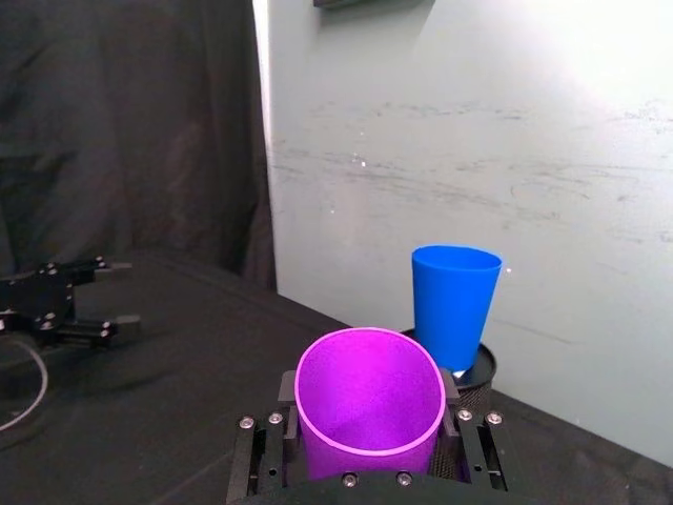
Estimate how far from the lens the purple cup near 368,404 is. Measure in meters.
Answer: Roughly 0.171m
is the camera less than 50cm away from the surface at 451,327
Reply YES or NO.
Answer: YES
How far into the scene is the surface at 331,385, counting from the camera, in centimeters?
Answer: Roughly 16.7cm
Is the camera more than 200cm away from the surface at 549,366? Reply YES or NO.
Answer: NO
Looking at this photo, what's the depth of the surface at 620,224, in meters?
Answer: Roughly 0.555m
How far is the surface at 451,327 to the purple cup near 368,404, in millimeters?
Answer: Roughly 134mm
